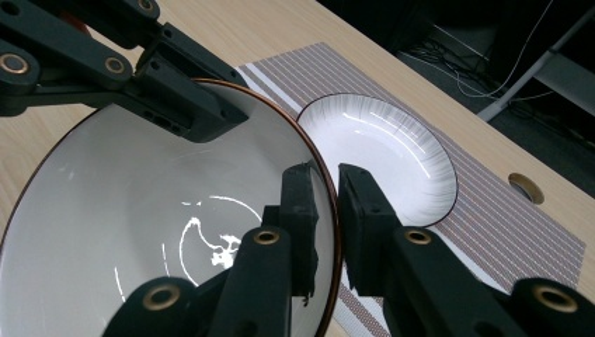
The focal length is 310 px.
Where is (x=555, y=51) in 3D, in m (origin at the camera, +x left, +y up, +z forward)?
(-1.285, 0.583, 1.509)

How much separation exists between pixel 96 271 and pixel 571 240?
1.557ft

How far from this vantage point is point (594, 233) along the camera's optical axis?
1.247 ft

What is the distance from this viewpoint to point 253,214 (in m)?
0.154

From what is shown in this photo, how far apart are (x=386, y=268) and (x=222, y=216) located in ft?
0.343

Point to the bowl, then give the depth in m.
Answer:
(153, 204), 0.148 m

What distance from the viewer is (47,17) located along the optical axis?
0.080 m

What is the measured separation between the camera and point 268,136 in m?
0.111

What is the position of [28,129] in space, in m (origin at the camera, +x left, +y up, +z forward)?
(0.237, 0.034, 0.268)

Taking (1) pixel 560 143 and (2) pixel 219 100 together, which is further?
(1) pixel 560 143

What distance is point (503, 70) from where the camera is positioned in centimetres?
188.1

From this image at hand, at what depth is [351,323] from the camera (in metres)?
0.237

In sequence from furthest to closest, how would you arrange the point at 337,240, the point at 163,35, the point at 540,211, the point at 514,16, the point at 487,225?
the point at 514,16, the point at 540,211, the point at 487,225, the point at 163,35, the point at 337,240

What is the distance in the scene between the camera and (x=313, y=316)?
0.079m

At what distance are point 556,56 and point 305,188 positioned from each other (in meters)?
2.037

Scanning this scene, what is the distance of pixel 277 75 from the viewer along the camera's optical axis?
0.410 metres

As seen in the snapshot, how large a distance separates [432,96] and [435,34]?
81.84 inches

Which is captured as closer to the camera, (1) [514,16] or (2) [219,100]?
(2) [219,100]
